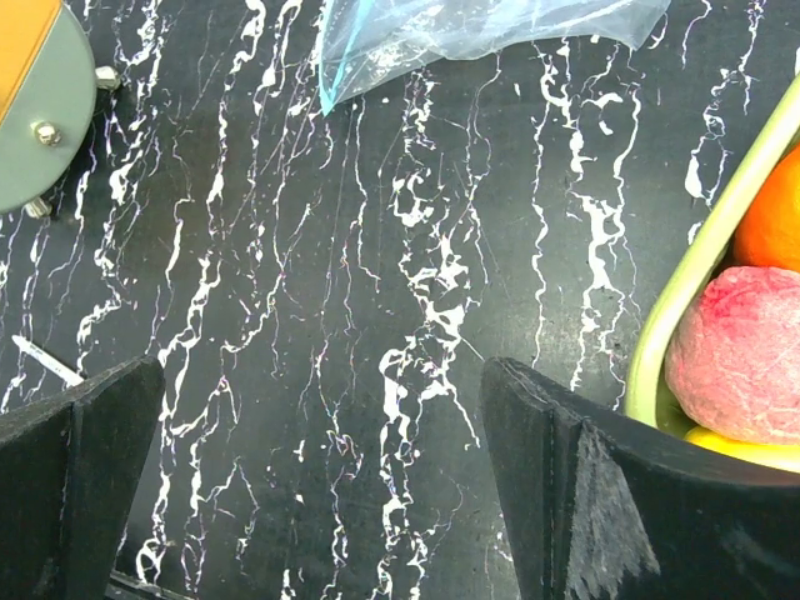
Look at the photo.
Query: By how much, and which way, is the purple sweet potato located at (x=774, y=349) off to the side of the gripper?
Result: 16.9 centimetres right.
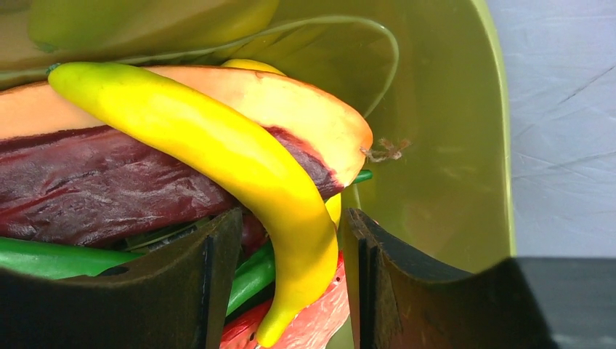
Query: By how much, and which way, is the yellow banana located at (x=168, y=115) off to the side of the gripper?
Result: 4.5 centimetres left.
